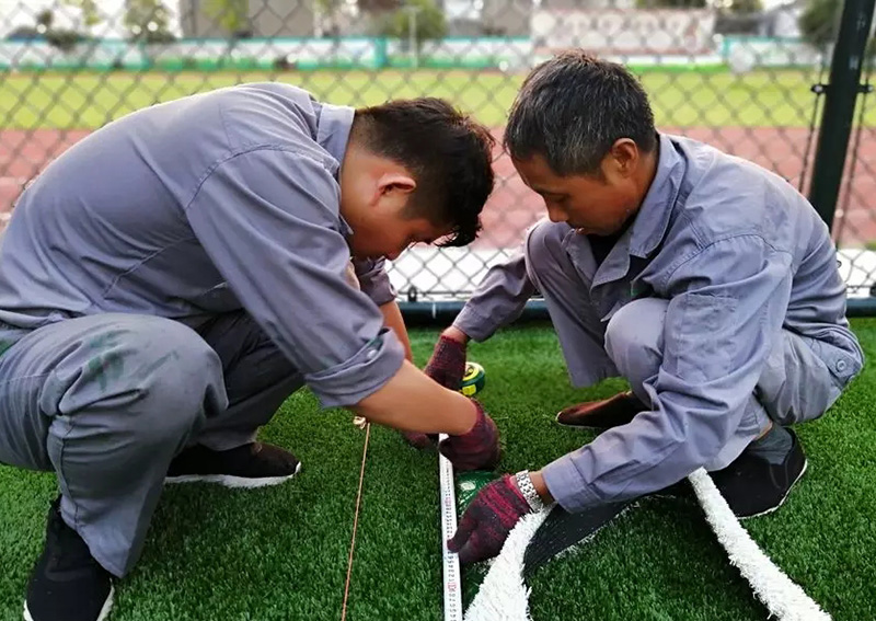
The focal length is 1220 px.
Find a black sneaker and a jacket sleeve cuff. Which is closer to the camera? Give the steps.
Black sneaker: at (234, 466), depth ≈ 236.4 cm
Jacket sleeve cuff: at (359, 372), depth ≈ 190.5 cm
Depths: 190.5 < 236.4
Answer: jacket sleeve cuff
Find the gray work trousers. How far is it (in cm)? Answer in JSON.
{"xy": [644, 344], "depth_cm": 211.4}
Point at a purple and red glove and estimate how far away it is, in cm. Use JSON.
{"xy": [444, 376], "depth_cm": 255.6}
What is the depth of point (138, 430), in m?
1.935
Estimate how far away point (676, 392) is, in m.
2.019
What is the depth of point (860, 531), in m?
2.215
